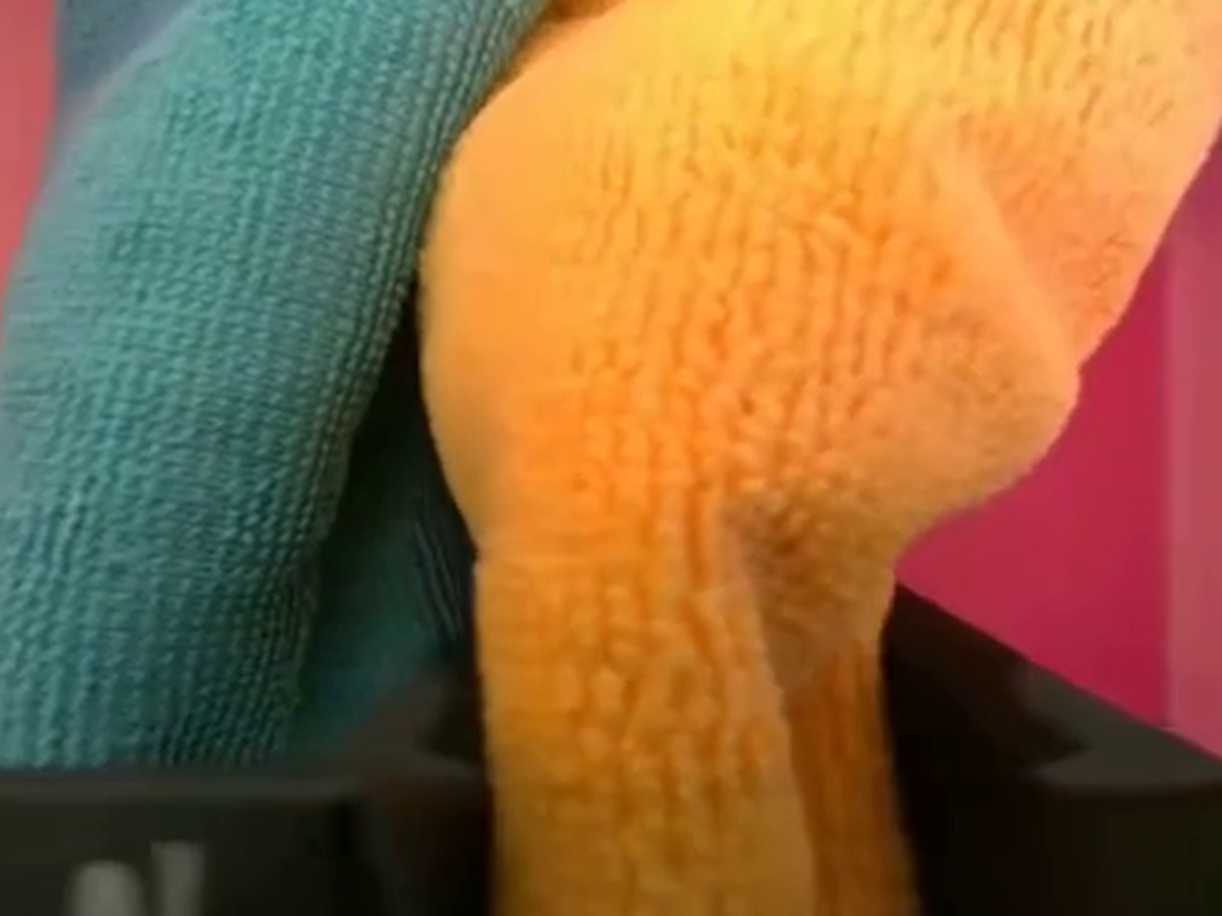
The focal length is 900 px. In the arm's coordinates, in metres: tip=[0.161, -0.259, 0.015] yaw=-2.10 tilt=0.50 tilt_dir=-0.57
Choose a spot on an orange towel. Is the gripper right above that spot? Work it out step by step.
Orange towel: at (769, 406)
Where the gripper would land: (710, 588)
Offset right in the picture: about -0.001 m
Offset up in the picture: about 0.016 m
Picture right, in the arm's axes = (cos(yaw), sin(yaw)) = (cos(-2.10), sin(-2.10)) = (-0.505, -0.863)
Picture up, in the arm's axes = (-sin(yaw), cos(yaw)) = (0.863, -0.505)
Move = offset right * picture right + offset up * picture up = -0.001 * (-0.505, -0.863) + 0.016 * (0.863, -0.505) = (0.014, -0.007) m
Target = tip + move = (0.161, -0.259) + (0.014, -0.007) = (0.175, -0.266) m
Distance to move = sqrt(0.014^2 + (-0.007)^2) = 0.016 m
Lined up (within 0.02 m)? 0.016 < 0.02, so yes
